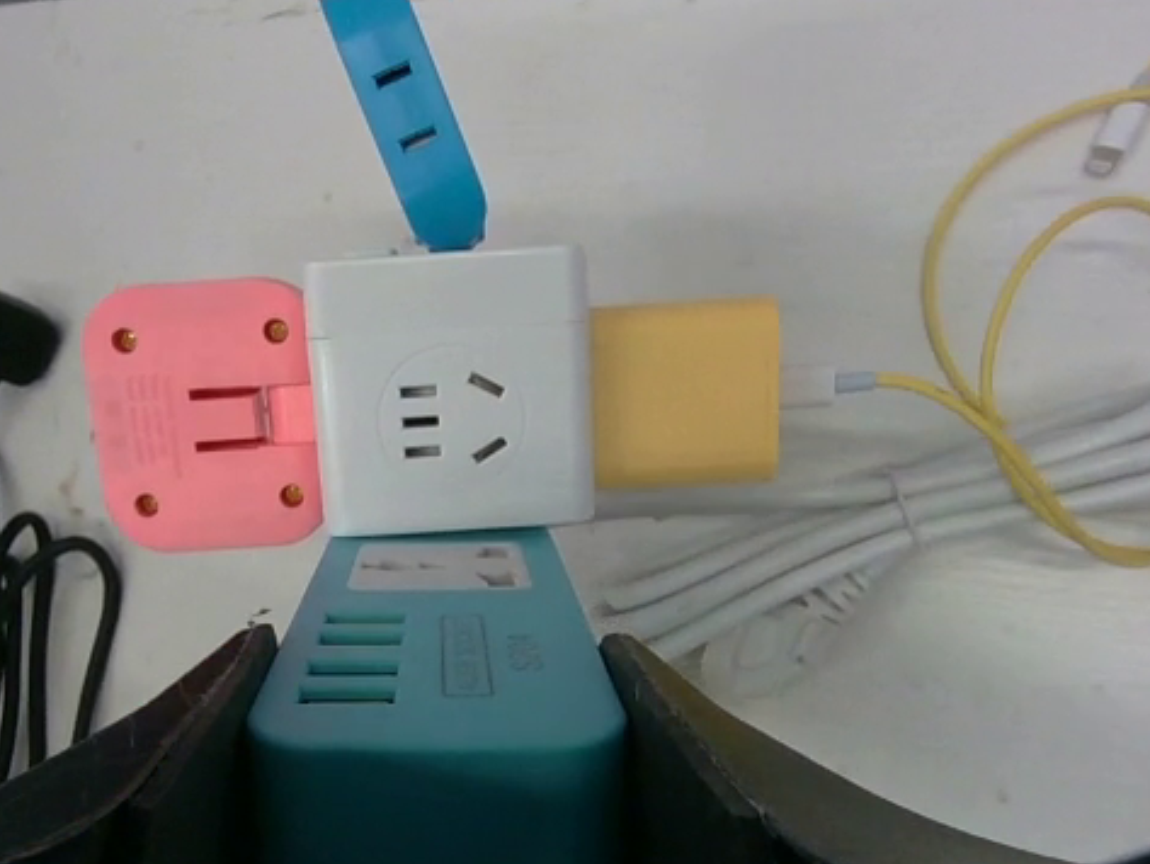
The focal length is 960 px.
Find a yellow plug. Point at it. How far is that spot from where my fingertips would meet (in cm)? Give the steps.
Where the fingertips would meet: at (439, 657), depth ~ 14.9 cm
Yellow plug: at (685, 374), depth ~ 20.5 cm
Forward = object depth - fingertip depth = 20.5 - 14.9 = 5.6 cm
Right of the fingertips ~ 5.2 cm
Down from the fingertips ~ -5.4 cm
Straight-line distance = sqrt(forward**2 + right**2 + down**2) = sqrt(5.6**2 + 5.2**2 + (-5.4)**2) = 9.4 cm
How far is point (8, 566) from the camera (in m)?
0.43
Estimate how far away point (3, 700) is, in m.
0.42
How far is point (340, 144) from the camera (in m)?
0.38
